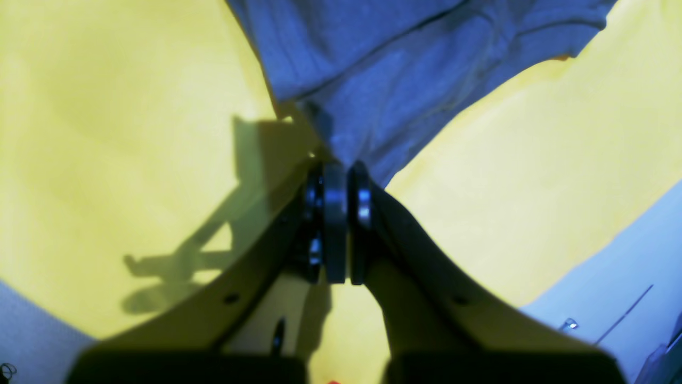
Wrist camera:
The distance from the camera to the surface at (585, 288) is 12 inches.
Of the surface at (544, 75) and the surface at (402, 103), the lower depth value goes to the surface at (402, 103).
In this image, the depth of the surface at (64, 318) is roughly 6 inches.
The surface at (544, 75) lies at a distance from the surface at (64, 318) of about 12 inches.
